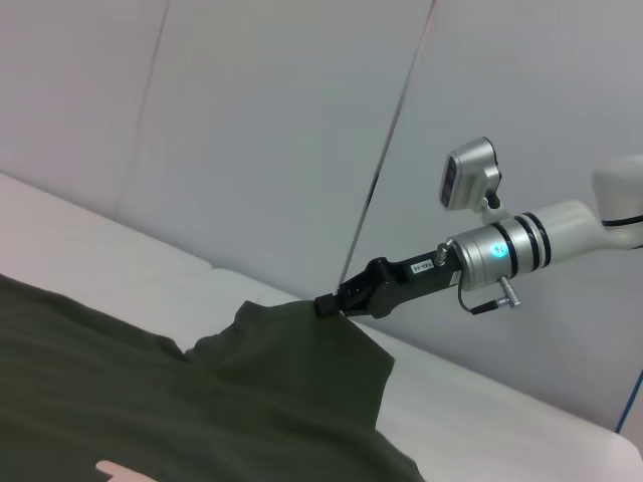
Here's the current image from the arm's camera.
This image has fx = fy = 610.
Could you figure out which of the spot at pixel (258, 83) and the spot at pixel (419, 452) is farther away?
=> the spot at pixel (258, 83)
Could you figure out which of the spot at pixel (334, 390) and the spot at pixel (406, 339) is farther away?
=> the spot at pixel (406, 339)
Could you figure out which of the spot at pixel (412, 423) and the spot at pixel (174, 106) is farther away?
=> the spot at pixel (174, 106)
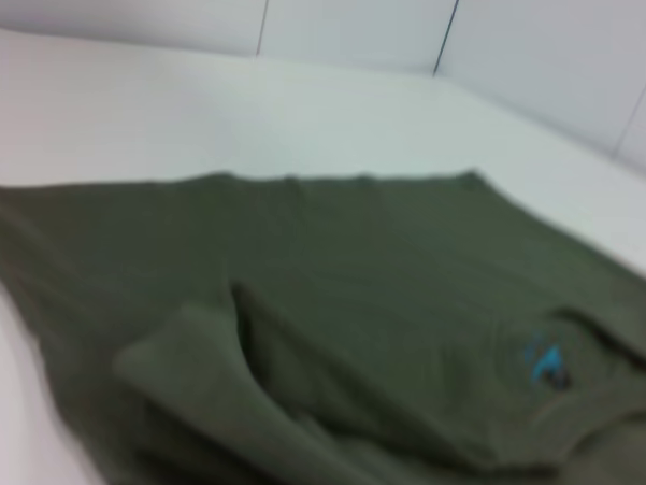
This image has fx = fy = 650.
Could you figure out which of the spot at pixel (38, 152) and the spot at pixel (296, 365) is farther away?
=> the spot at pixel (38, 152)
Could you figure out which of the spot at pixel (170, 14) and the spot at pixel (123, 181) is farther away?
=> the spot at pixel (170, 14)
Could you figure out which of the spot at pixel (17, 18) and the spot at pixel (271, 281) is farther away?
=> the spot at pixel (17, 18)
